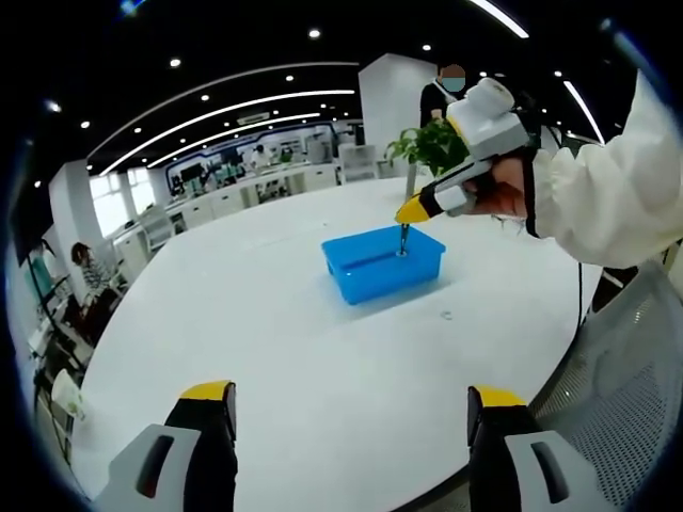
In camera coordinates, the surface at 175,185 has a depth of 149.8 in.
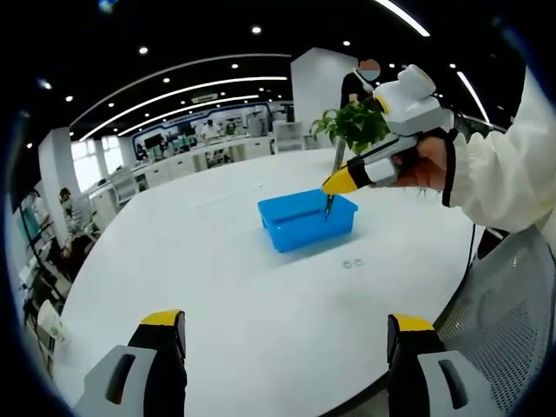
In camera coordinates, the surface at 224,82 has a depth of 134.8 in.
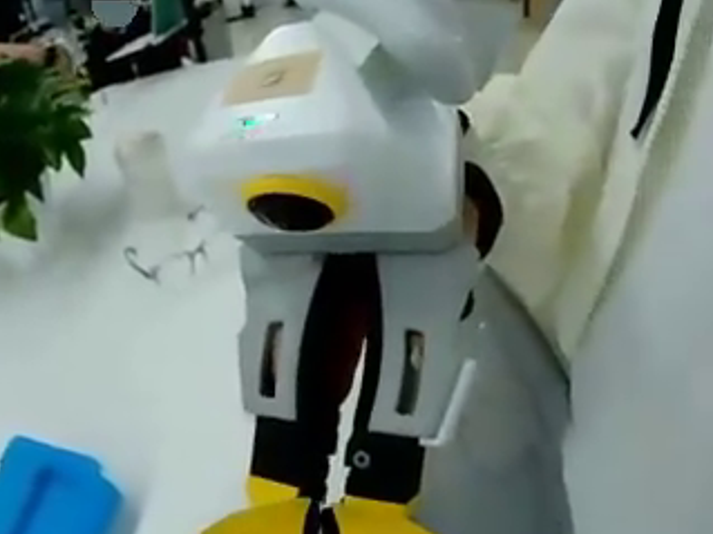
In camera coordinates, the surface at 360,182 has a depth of 4.2 in.
